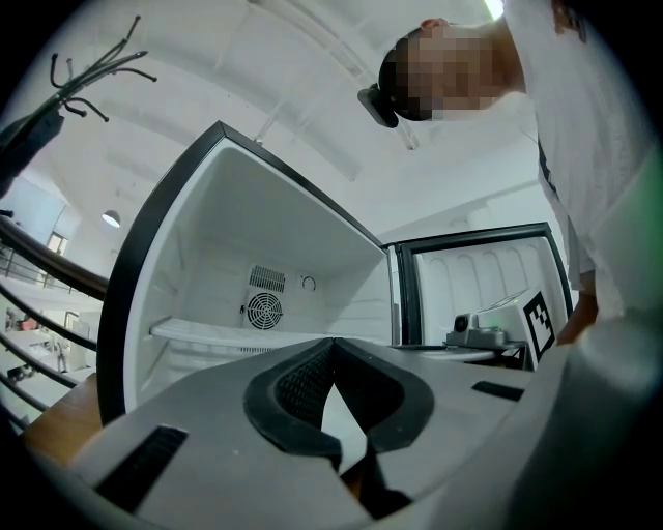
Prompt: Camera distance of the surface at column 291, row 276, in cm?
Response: 41.0

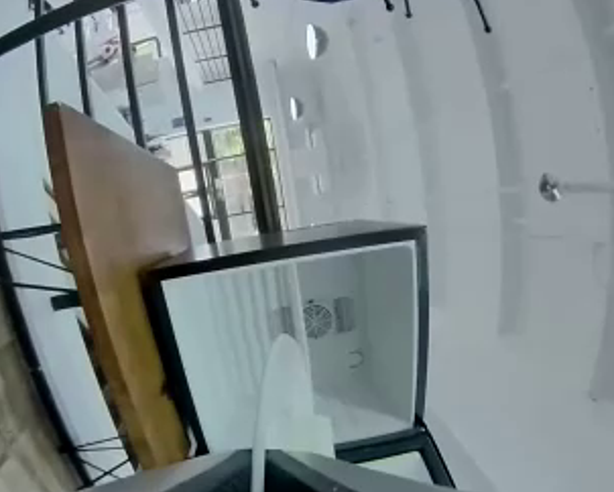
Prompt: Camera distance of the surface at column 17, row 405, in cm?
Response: 70.1

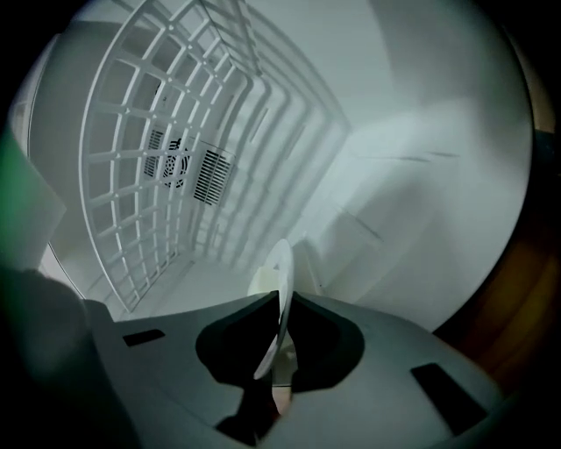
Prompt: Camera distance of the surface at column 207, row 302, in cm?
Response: 20.5

